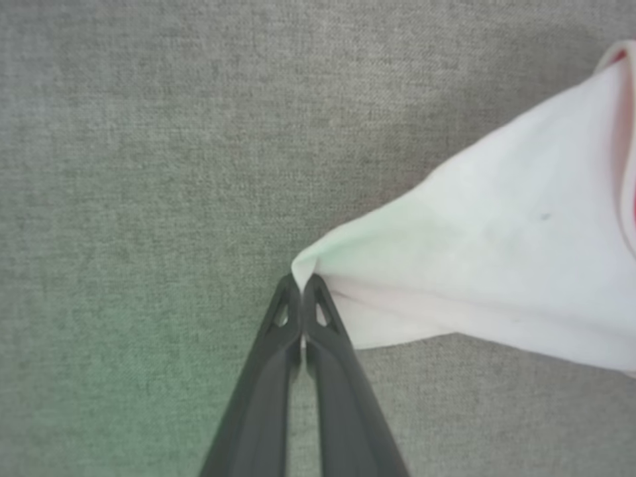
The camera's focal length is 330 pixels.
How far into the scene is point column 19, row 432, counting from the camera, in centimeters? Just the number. 9.3
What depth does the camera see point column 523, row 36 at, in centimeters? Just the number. 10.2
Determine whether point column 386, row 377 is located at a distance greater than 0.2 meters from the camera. No.
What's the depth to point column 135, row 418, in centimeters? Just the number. 9.8
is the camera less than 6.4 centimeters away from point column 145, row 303 No.
